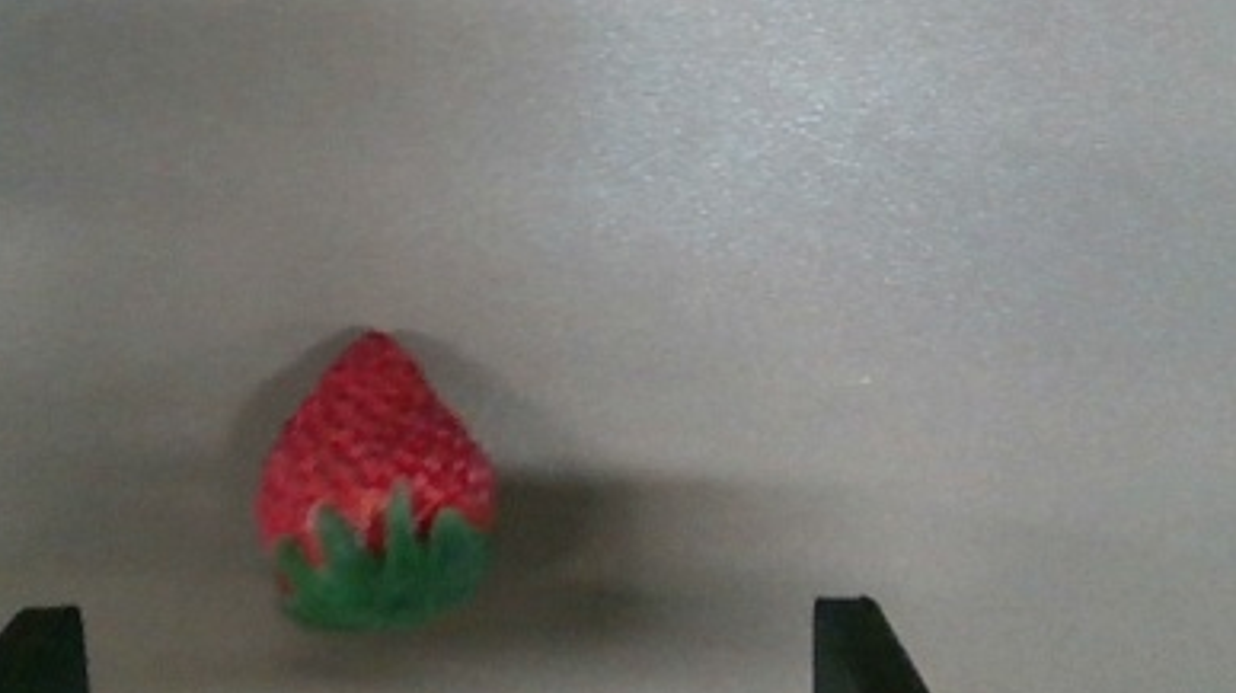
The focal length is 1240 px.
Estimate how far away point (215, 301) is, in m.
0.175
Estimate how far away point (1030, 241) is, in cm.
18.6
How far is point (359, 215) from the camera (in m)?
0.176
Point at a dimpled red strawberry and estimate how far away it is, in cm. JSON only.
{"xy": [381, 493], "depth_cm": 15.7}
